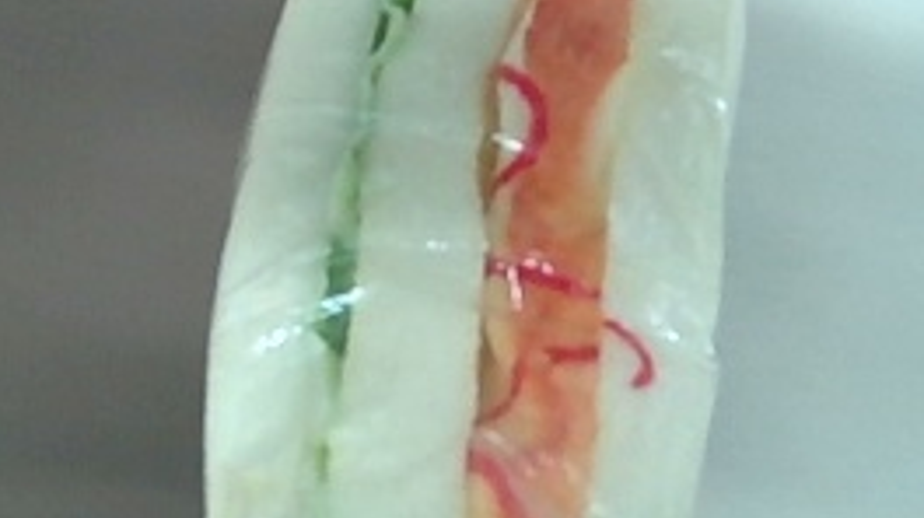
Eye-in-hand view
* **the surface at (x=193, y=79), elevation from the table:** 0.0 cm
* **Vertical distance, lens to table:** 27.3 cm
